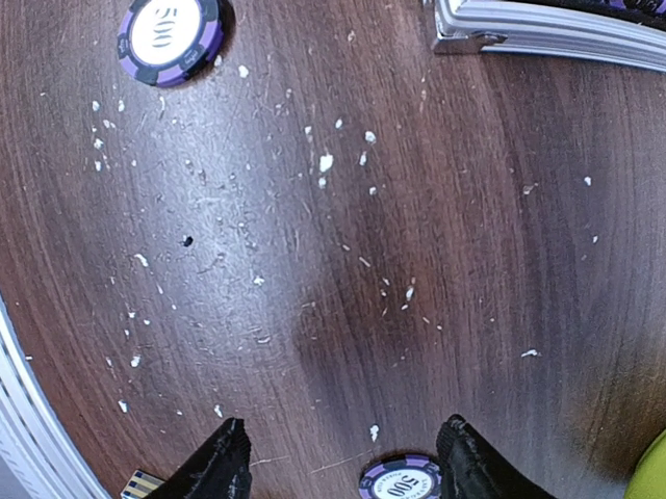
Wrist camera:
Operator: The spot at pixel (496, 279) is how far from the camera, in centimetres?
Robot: approximately 11.1 centimetres
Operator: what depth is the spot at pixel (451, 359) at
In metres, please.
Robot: approximately 0.119 metres
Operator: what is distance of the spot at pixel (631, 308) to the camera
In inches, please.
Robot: approximately 4.3 inches
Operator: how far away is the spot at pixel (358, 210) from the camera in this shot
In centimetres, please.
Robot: approximately 10.8 centimetres
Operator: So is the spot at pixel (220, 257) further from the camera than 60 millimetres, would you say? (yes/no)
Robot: yes
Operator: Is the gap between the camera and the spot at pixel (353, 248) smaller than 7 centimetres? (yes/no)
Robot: no
